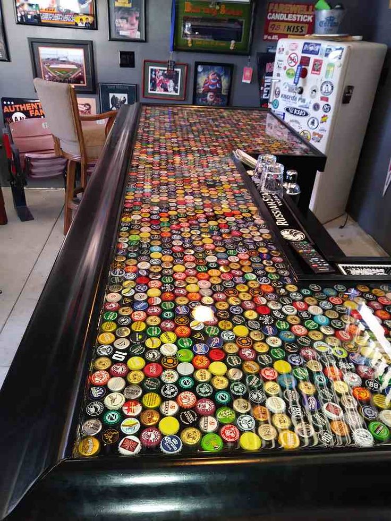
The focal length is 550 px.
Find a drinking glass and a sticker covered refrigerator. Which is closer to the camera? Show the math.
Drinking glass: at (272, 179), depth ~ 239.6 cm
Sticker covered refrigerator: at (328, 107), depth ~ 403.7 cm
Compare the depths: 239.6 < 403.7
Closer: drinking glass
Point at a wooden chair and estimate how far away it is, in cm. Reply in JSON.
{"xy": [72, 135], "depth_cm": 371.3}
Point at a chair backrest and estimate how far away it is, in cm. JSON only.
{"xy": [61, 114], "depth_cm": 360.5}
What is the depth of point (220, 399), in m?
1.691
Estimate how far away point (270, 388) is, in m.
1.711
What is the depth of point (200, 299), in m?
1.870
